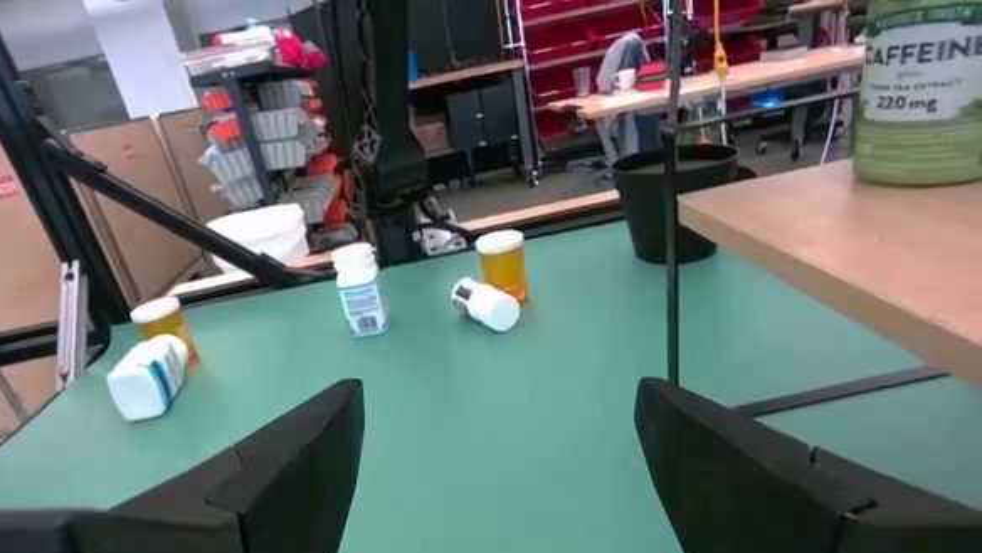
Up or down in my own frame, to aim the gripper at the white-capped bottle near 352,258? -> down
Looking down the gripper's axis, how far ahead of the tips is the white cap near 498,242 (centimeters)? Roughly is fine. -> 41 centimeters
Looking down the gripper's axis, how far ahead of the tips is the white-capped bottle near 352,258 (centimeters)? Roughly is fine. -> 40 centimeters
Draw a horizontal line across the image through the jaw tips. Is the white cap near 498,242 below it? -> no
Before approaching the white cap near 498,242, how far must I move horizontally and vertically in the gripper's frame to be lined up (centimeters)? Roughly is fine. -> 4 centimeters to the right, then 7 centimeters down
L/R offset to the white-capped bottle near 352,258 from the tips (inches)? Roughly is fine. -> 4 inches to the left
